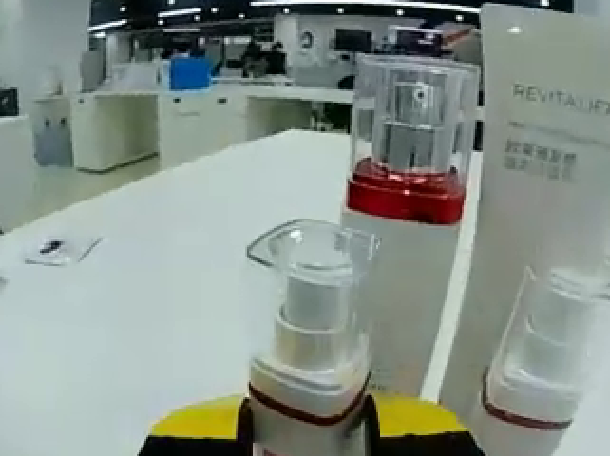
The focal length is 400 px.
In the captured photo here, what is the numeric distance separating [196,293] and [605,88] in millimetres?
279

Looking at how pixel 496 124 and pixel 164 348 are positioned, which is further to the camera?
pixel 164 348

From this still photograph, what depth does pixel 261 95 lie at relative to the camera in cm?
259.1

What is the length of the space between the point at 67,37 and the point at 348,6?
3.802 m

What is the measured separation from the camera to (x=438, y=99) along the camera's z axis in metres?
0.107

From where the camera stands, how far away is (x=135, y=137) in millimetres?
3549

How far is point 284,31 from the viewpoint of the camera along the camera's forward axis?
517.0 centimetres

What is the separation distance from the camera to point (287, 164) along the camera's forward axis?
0.674 m

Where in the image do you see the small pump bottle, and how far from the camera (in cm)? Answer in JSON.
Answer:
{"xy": [308, 382], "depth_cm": 9.0}

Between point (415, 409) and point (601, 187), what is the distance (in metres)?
0.078

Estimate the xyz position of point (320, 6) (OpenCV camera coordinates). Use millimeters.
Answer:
(213, -3180, 5143)

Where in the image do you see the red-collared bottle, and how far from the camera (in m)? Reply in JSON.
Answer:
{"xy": [403, 230], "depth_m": 0.111}

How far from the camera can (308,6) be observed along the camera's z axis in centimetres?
515.7

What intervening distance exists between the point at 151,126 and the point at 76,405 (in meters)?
3.898

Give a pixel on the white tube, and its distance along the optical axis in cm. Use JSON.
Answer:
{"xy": [552, 202], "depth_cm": 9.3}

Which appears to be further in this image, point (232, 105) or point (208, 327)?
point (232, 105)

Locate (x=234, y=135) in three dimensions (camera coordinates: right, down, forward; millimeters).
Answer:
(-478, -626, 2651)

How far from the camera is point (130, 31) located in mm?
5044

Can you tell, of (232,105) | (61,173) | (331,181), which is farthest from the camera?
(61,173)

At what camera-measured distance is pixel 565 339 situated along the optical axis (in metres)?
0.084
